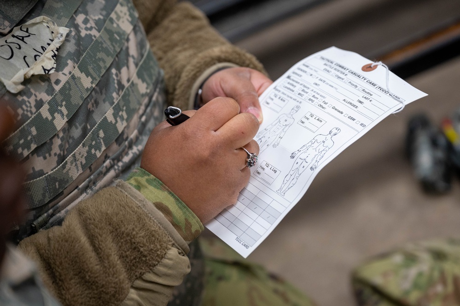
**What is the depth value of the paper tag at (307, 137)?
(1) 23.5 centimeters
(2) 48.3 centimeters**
(2)

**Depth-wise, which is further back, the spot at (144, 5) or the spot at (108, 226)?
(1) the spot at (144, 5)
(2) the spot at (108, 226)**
(1)

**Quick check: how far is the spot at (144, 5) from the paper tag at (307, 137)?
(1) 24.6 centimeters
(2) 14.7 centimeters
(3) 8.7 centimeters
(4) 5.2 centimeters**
(1)

